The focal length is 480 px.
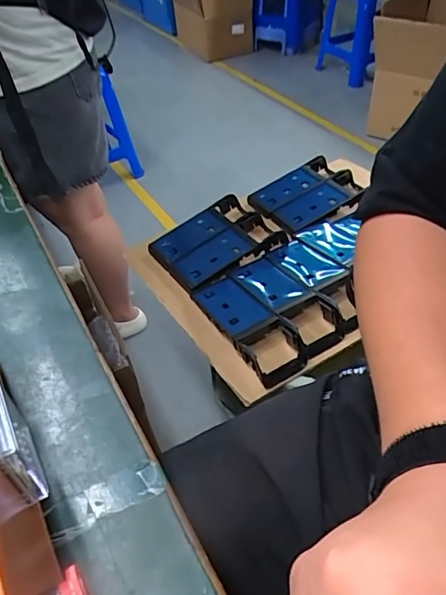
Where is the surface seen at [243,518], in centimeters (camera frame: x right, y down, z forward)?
(1.6, 18.0, 38.8)

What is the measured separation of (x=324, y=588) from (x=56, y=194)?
2.875ft

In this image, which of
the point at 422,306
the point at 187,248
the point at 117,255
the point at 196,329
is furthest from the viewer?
the point at 117,255

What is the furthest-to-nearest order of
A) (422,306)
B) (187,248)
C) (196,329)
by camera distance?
(187,248) > (196,329) > (422,306)

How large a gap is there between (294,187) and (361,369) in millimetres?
595

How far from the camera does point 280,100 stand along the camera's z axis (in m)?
2.463

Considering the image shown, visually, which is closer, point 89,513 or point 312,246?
point 89,513

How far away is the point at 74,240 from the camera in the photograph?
1.023 m

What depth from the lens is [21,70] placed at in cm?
80.2

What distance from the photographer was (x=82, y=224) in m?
0.995

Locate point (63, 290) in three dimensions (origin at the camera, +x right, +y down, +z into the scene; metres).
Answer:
(-0.142, -0.006, 0.423)

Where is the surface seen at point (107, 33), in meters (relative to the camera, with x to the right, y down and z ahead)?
(-0.238, -0.542, 0.979)

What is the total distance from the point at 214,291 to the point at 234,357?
0.125 m

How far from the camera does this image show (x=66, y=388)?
0.349 m

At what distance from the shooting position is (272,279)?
761 mm

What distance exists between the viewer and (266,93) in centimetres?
252.7

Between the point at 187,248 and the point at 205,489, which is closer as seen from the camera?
the point at 205,489

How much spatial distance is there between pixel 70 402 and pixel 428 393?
0.238m

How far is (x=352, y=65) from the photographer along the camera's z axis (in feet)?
7.705

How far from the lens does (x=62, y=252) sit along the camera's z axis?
137.4 centimetres

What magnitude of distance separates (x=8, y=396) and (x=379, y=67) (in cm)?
194.5

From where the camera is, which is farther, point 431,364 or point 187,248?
point 187,248

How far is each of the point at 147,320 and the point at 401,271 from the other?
1031 mm
